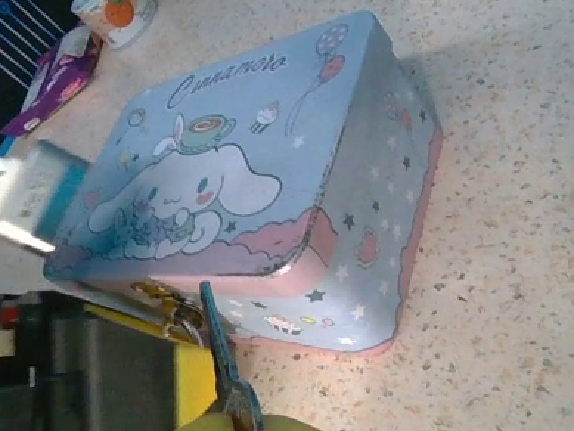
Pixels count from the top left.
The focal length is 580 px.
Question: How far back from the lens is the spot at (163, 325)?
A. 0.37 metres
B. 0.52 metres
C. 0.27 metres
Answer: C

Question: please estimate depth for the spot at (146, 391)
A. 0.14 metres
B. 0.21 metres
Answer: B

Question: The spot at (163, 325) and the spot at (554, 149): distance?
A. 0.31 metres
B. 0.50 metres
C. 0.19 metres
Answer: C

